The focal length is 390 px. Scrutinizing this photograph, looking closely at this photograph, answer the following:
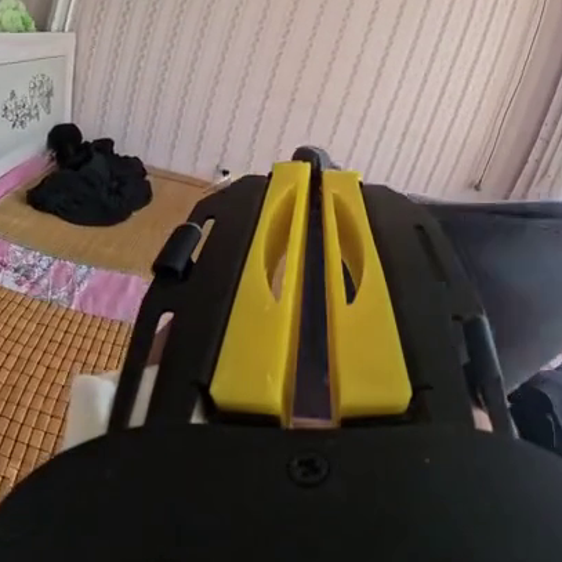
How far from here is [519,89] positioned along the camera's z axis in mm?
1697

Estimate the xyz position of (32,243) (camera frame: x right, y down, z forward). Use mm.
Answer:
(-692, -61, 977)

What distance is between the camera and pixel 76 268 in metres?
0.976

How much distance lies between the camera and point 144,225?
1257 mm

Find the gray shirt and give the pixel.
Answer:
(540, 274)

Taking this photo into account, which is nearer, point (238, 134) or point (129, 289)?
point (129, 289)

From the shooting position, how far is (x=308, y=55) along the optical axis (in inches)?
59.12

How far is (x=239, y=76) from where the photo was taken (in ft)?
4.987

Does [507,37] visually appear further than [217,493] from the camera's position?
Yes

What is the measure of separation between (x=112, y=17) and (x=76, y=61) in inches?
10.06

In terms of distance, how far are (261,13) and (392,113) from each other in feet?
2.614

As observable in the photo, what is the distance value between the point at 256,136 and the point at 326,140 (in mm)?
333

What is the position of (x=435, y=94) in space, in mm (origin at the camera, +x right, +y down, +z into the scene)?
(775, -901, 1669)

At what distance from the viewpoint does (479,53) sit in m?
1.565

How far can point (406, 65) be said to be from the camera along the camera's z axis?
1572mm

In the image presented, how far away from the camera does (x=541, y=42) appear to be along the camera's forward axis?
1.548 meters

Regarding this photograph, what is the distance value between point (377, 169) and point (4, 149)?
1.635 metres

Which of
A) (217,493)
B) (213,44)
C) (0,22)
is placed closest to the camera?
(217,493)
